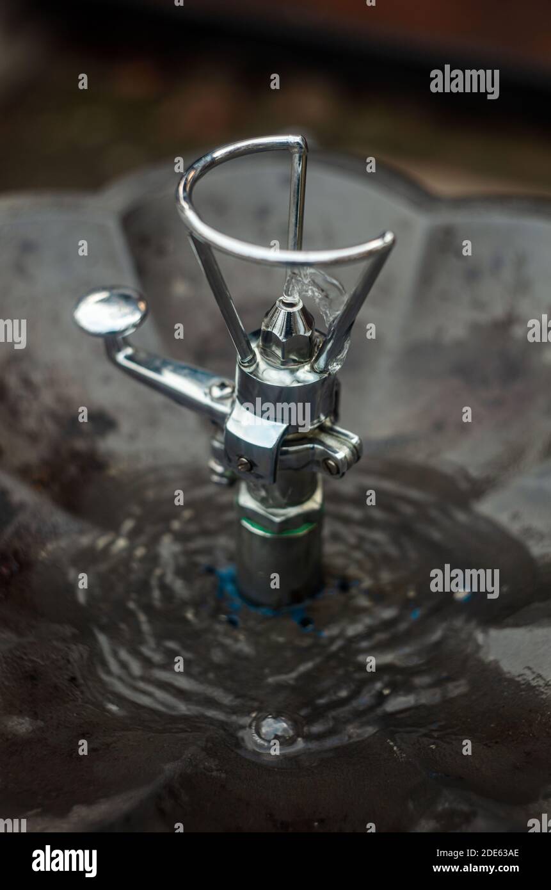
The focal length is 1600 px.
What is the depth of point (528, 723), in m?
0.49
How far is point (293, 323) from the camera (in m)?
0.49
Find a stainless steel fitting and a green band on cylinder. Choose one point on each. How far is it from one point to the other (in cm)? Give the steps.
Stainless steel fitting: pixel (263, 392), depth ≈ 49.3 cm
Green band on cylinder: pixel (278, 533), depth ≈ 52.7 cm
Difference in the image plane ≈ 4.6 cm
Depth difference = 52.7 - 49.3 = 3.4 cm
Straight-line distance = √(difference in the image plane² + depth difference²) = √(4.6² + 3.4²) = 5.7 cm
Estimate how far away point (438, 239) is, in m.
0.61
